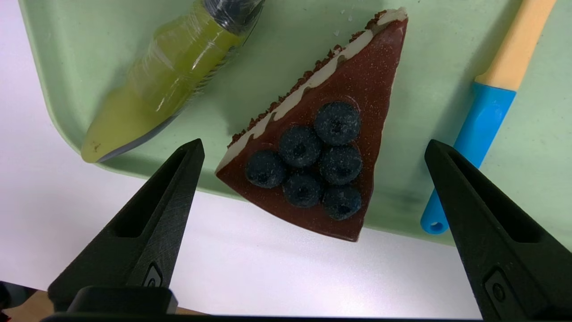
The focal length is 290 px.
Operator: ok so the spot at pixel (x=74, y=110) and the spot at pixel (x=286, y=189), which one is further away from the camera in this shot
Reply in plain English.
Robot: I think the spot at pixel (x=74, y=110).
Operator: How far away does the spot at pixel (x=477, y=275) sit from the point where this was shot (mm)? Reply in plain English.
Robot: About 83 mm.
Operator: what is distance of the spot at pixel (x=266, y=154) to the camera
(Unit: mm) Reply in plain English.
Robot: The camera is 108 mm from the spot at pixel (x=266, y=154).
Operator: Could you figure out which of the spot at pixel (x=331, y=262) and the spot at pixel (x=531, y=305) is farther away? Reply in plain English.
Robot: The spot at pixel (x=331, y=262) is further.
Operator: Where along the depth axis is the spot at pixel (x=394, y=261), counting from the camera (mm)? Reply in plain English.
Robot: Roughly 189 mm from the viewpoint.
Operator: In three-dimensional space, how far apart are the spot at pixel (x=266, y=154) and the spot at pixel (x=394, y=261) (mm)? Reply in plain English.
Robot: Estimated: 132 mm.
